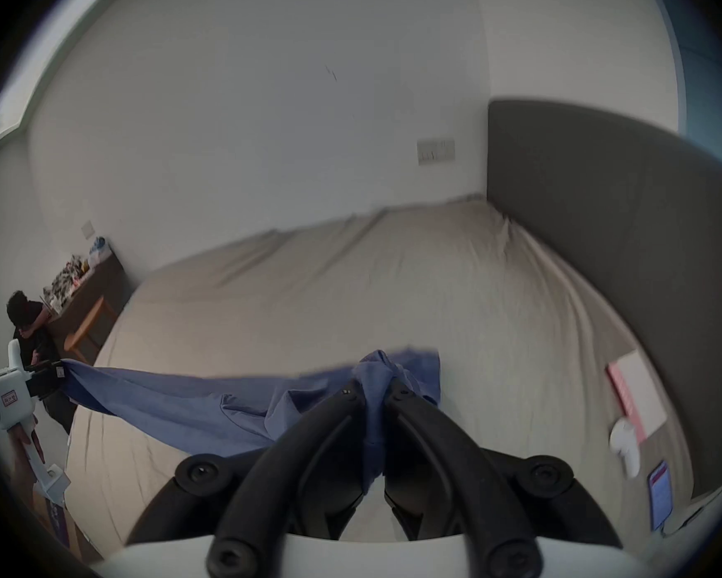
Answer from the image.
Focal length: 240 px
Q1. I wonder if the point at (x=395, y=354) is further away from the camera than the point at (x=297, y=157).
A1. Nope.

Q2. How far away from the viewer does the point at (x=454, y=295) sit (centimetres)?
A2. 52.3 cm.

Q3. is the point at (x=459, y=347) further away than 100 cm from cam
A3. Nope.

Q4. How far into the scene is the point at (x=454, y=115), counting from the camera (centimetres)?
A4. 74.3 cm.

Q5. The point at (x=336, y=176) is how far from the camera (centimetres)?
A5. 91.0 cm.

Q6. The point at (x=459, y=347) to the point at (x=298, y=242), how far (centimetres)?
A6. 63.8 cm.

